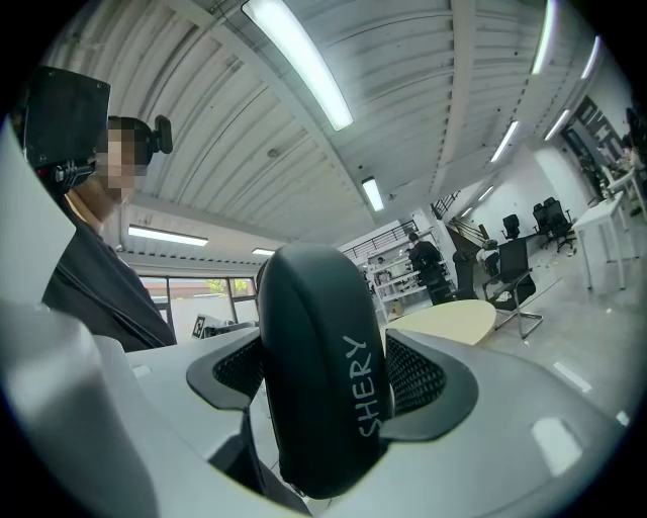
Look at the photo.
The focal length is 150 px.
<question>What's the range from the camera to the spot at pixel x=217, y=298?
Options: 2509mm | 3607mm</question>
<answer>3607mm</answer>
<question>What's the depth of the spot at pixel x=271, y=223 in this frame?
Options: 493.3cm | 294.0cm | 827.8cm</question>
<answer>294.0cm</answer>
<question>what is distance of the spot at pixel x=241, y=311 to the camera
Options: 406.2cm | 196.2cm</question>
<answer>406.2cm</answer>
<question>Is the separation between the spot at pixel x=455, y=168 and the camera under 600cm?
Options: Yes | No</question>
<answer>Yes</answer>
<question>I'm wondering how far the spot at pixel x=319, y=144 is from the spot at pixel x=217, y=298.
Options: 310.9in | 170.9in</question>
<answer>170.9in</answer>
